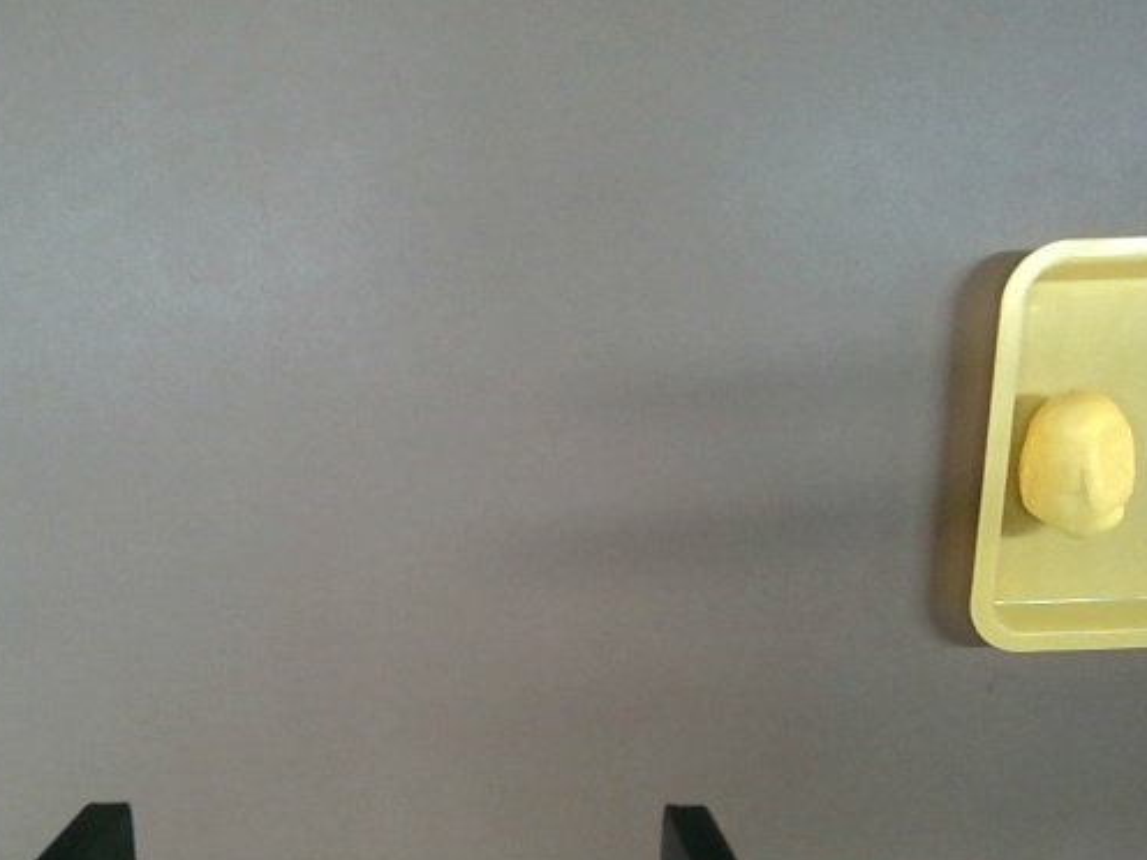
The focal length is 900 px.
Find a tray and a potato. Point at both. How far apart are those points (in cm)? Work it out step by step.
Tray: at (990, 458), depth ~ 56.3 cm
Potato: at (1074, 458), depth ~ 54.0 cm
Gap across the image ~ 3.8 cm
Depth gap = 56.3 - 54.0 = 2.3 cm
Distance = sqrt(gap across the image**2 + depth gap**2) = sqrt(3.8**2 + 2.3**2) = 4.4 cm
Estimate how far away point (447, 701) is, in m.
0.630
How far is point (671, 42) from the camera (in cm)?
53.2
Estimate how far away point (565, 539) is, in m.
0.602
